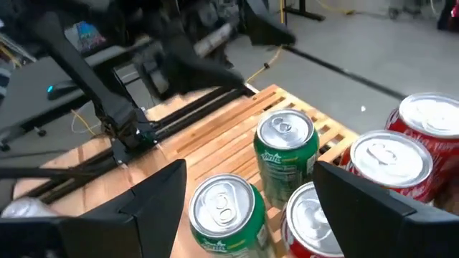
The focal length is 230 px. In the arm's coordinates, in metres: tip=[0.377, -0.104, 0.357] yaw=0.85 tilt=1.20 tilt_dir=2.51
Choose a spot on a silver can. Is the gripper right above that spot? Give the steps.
Silver can: at (310, 240)
Going straight down, the gripper lands at: (275, 235)
Offset right in the image: about 0.022 m
Offset up in the image: about -0.004 m
Image right, in the arm's axes = (cos(yaw), sin(yaw)) = (cos(0.85), sin(0.85)) = (0.660, 0.751)
Image up, in the arm's axes = (-sin(yaw), cos(yaw)) = (-0.751, 0.660)
Move = offset right * image right + offset up * image up = 0.022 * (0.660, 0.751) + (-0.004) * (-0.751, 0.660) = (0.018, 0.014) m
Target = tip + move = (0.377, -0.104) + (0.018, 0.014) = (0.395, -0.090) m
Length of the move = sqrt(0.018^2 + 0.014^2) = 0.023 m
Lined up (within 0.02 m)? 0.023 >= 0.02, so no
